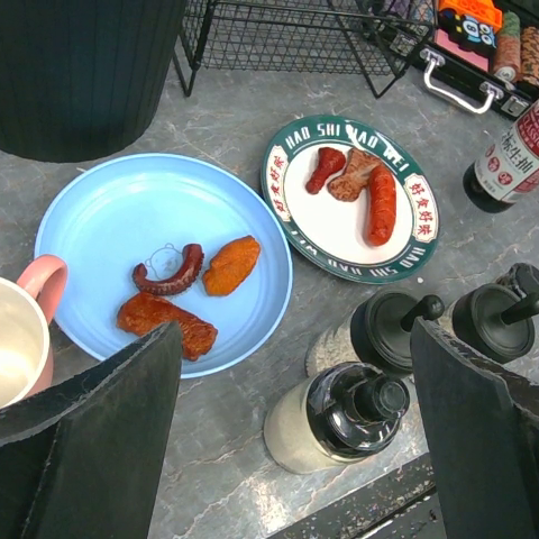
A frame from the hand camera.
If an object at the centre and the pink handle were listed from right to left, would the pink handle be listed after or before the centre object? After.
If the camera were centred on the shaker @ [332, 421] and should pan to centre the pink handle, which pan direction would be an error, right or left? Right.
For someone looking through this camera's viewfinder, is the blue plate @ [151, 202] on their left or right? Left.
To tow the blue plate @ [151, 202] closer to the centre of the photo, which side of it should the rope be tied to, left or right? Right.
